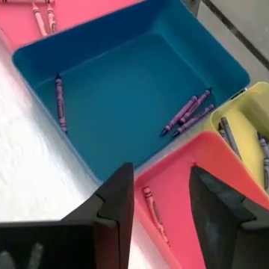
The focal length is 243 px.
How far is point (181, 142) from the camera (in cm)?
34.4
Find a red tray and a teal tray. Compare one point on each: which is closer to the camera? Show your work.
Red tray: pixel (178, 196), depth ≈ 30.7 cm
Teal tray: pixel (123, 82), depth ≈ 36.0 cm
Compare the depths: 30.7 < 36.0
Closer: red tray
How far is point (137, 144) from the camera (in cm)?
32.7
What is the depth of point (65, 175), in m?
0.288
